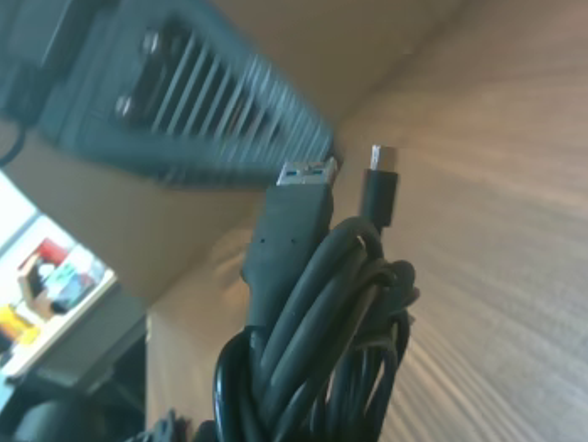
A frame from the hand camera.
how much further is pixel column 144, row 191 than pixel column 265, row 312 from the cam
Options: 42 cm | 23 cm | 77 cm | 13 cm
77 cm
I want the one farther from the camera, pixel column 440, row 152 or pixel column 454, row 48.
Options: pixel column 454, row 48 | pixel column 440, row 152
pixel column 454, row 48
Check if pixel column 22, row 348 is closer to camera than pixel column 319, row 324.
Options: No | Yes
No
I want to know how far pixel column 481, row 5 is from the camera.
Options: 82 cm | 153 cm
82 cm
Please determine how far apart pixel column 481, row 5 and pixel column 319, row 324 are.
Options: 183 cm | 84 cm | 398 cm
84 cm
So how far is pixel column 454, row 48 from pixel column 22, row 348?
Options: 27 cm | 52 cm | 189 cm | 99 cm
189 cm
